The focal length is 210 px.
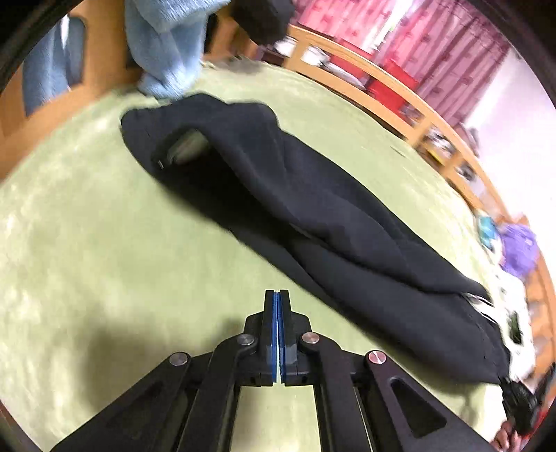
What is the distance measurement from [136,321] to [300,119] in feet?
1.79

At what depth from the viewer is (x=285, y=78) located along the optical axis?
675mm

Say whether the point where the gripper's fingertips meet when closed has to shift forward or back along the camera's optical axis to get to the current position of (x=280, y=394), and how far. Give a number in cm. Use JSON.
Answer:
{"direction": "forward", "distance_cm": 2.1}

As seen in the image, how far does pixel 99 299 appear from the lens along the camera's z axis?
0.13 meters

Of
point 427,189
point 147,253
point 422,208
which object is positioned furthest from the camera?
point 427,189

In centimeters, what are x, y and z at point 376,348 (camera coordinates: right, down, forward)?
(12.0, 12.6, 21.1)

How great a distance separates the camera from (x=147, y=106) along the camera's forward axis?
0.30 meters

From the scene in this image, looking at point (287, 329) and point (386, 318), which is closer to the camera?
point (287, 329)

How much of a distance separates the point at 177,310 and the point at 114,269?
0.07 m

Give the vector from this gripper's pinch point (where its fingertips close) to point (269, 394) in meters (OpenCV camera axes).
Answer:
(-0.004, 0.095, 0.019)

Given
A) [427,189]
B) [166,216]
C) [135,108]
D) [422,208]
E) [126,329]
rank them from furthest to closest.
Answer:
[427,189] → [422,208] → [135,108] → [166,216] → [126,329]

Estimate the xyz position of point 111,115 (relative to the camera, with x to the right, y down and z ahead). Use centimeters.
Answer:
(-29.3, -22.7, 25.0)

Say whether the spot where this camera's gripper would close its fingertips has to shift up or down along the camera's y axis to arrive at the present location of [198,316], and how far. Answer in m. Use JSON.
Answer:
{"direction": "down", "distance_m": 0.029}

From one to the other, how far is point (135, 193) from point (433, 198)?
852mm

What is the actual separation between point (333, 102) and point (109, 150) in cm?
78.9

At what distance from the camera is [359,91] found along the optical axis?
731 millimetres

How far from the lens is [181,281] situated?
177 mm

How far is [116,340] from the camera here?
0.407 ft

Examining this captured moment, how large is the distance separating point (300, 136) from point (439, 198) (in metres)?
0.66

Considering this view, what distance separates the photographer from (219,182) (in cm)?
24.9

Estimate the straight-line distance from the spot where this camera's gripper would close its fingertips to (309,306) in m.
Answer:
0.10

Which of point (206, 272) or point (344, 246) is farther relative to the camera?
point (344, 246)

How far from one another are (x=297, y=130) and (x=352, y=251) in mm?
339

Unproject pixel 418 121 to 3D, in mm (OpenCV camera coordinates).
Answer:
(690, -578, 733)

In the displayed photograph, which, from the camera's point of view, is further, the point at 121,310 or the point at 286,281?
the point at 286,281

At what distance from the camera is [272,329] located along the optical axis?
8.5cm

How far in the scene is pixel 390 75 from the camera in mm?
612
